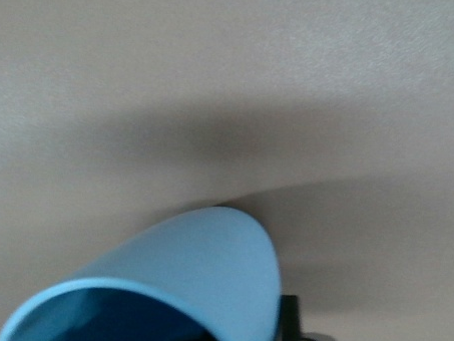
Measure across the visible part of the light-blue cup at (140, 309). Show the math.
Physical size ≈ 7.8 cm
Edge pixels: (17, 309), (277, 311)
Apparent size = √((277 - 17)² + (311 - 309)²) = 260 px
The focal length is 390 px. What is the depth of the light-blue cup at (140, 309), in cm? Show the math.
Distance from the camera = focal length × physical size / apparent size = 390 × 7.8 / 260 = 11.7 cm
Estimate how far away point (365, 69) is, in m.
0.177
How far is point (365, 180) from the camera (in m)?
0.188
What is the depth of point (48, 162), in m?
0.194
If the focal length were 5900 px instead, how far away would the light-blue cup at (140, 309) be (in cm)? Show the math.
Distance from the camera = focal length × physical size / apparent size = 5900 × 7.8 / 260 = 177.0 cm
